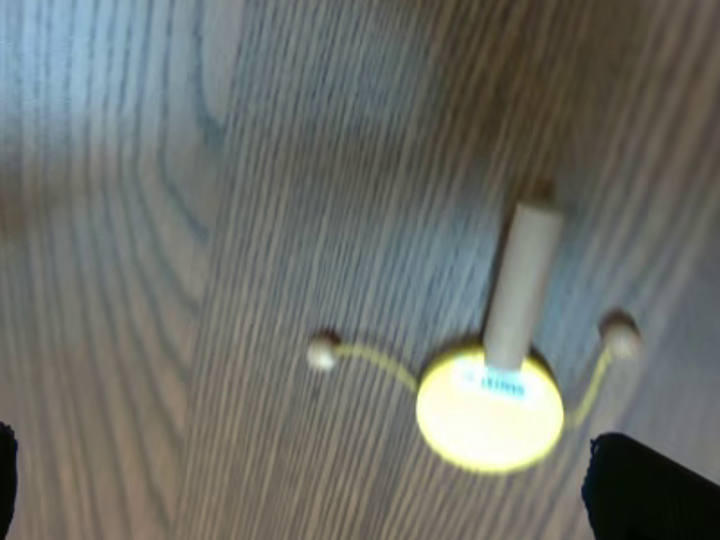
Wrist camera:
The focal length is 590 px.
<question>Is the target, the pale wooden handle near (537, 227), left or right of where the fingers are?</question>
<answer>right</answer>
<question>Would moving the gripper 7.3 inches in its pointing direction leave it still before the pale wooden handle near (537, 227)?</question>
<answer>nope</answer>
